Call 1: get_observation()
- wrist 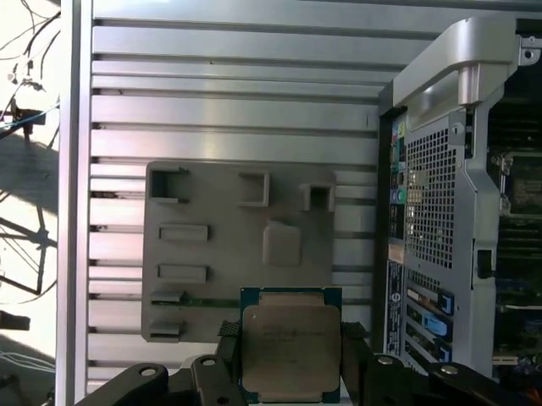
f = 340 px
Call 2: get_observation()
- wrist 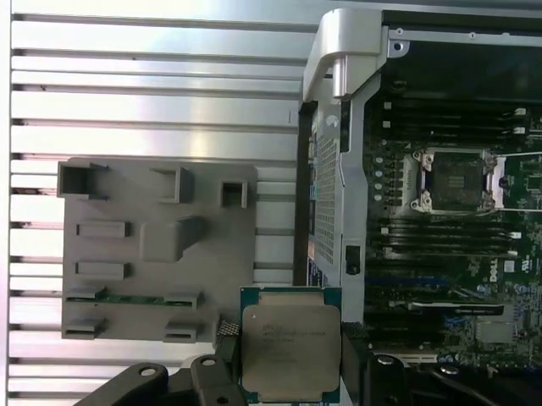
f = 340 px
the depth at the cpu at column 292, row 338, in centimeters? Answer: Approximately 13.9 centimetres
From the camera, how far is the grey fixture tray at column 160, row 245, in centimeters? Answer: Approximately 24.5 centimetres
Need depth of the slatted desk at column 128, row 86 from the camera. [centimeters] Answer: Approximately 38.4 centimetres
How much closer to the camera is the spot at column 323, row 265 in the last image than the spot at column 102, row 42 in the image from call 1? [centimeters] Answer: 9.8 centimetres
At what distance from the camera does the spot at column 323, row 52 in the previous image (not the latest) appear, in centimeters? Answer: Approximately 38.8 centimetres
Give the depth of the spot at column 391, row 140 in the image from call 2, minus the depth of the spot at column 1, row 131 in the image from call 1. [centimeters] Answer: -74.4 centimetres
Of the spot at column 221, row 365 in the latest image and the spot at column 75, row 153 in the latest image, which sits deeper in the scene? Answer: The spot at column 75, row 153 in the latest image
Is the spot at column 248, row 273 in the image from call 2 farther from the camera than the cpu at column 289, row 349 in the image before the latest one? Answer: Yes
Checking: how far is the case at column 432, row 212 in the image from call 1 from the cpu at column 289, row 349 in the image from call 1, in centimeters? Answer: Approximately 20.4 centimetres
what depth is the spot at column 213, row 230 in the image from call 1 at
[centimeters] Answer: Approximately 38.1 centimetres
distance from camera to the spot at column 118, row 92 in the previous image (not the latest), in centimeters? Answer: Approximately 38.4 centimetres
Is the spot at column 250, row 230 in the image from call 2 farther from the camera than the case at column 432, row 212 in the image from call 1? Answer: Yes
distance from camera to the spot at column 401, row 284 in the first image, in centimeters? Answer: Approximately 36.9 centimetres
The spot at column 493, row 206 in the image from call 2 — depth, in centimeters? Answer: Approximately 37.4 centimetres
